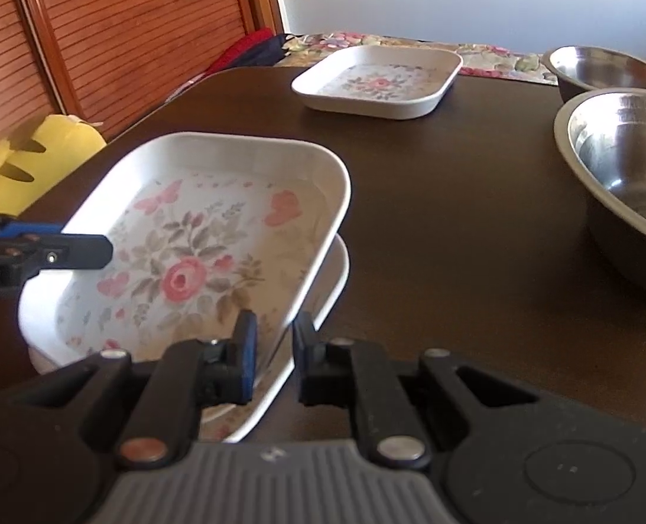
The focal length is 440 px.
In the depth comparison of the spot at pixel <538, 36> and the spot at pixel <333, 11>, the closer one is the spot at pixel <538, 36>.
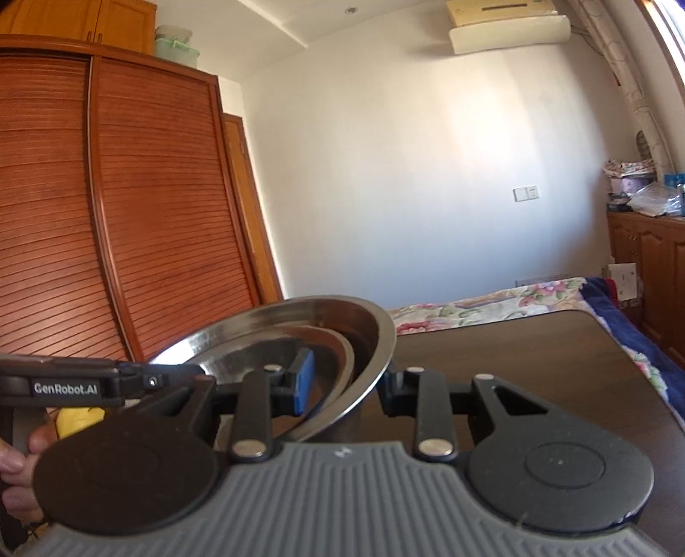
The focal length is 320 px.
In the depth comparison of the spot at pixel <206, 268> and the spot at pixel <126, 415>, the closer one is the spot at pixel <126, 415>.
